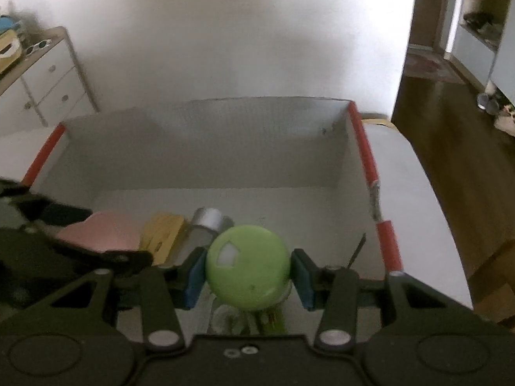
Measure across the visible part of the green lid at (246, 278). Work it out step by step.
Actual size ≈ 4.0 cm
Edge pixels: (244, 310), (251, 225)
Size in the image = √((251 − 244)² + (310 − 225)²) = 85 px
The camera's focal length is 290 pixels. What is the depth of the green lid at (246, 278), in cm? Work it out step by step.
Distance from the camera = focal length × actual size / size in the image = 290 × 4.0 / 85 = 13.6 cm
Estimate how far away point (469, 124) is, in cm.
152.6
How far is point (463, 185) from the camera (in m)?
1.220
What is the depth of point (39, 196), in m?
0.178
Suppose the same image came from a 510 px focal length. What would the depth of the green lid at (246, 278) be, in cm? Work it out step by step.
Distance from the camera = focal length × actual size / size in the image = 510 × 4.0 / 85 = 24.0 cm
